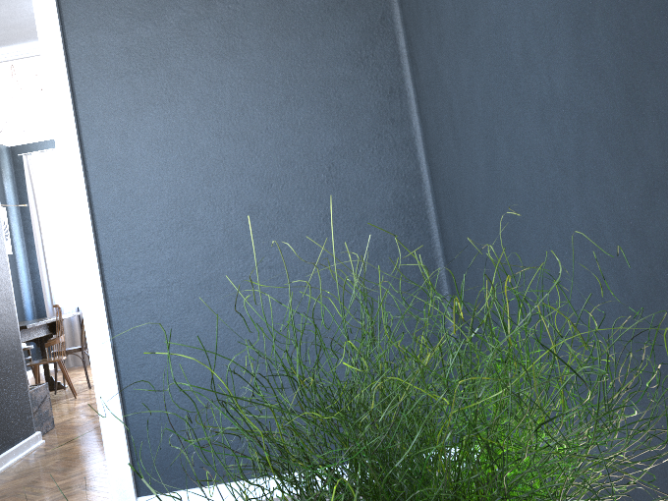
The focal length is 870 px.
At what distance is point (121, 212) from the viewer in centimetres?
346

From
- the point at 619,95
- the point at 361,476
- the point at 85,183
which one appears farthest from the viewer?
the point at 85,183

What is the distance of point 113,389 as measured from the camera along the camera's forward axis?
3433 mm

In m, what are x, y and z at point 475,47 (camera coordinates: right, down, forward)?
(0.36, -0.51, 2.19)

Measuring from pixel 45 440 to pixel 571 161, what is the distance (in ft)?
16.1

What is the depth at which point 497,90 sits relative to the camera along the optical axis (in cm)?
204

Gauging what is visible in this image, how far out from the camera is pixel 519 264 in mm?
2142

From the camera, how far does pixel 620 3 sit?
1.21 meters

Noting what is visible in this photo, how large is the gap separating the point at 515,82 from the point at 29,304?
397 inches

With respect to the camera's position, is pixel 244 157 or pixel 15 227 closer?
pixel 244 157

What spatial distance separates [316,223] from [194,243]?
0.50 meters

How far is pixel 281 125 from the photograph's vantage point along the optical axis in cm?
347

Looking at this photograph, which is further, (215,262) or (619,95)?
(215,262)

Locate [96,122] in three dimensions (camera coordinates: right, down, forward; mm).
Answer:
(-959, -518, 3464)

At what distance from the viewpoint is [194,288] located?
347cm

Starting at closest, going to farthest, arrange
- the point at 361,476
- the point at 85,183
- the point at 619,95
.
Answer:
the point at 361,476
the point at 619,95
the point at 85,183

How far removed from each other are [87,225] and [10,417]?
228 cm

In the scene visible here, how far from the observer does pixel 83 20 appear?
3463 millimetres

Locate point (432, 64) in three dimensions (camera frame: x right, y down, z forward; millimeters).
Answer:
(329, -624, 2920)

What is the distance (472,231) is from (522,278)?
605 millimetres

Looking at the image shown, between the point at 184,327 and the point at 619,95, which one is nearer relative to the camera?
the point at 619,95

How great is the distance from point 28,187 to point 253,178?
27.1 feet

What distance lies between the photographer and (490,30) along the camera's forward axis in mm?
2003
